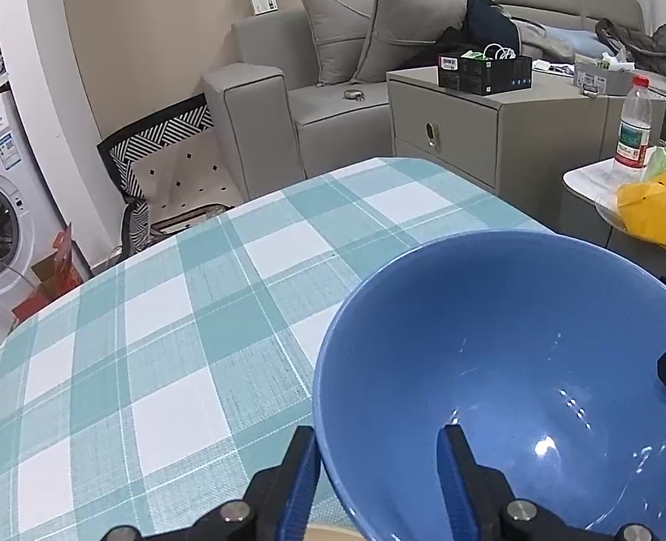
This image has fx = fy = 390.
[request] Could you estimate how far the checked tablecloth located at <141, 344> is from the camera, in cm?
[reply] Its depth is about 34.0 centimeters.
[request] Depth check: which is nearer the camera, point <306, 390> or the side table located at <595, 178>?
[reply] point <306, 390>
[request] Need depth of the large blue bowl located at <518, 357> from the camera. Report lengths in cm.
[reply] 18.0 centimeters, roughly.
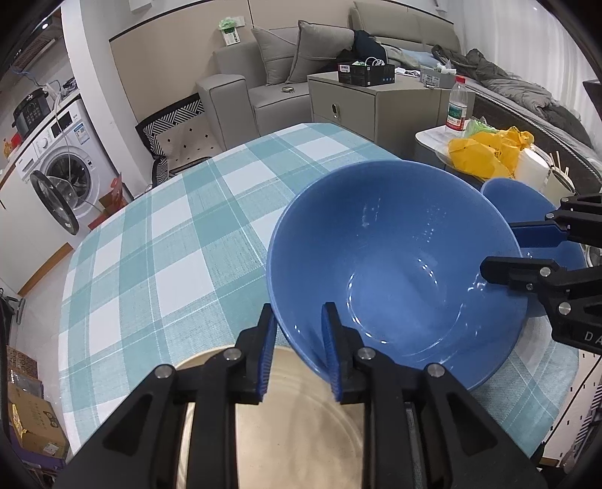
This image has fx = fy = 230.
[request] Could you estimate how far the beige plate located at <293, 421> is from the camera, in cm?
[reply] Its depth is about 14.7 centimeters.
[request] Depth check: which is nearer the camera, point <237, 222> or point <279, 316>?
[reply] point <279, 316>
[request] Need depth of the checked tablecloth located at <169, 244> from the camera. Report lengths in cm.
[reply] 30.3 centimeters, roughly.
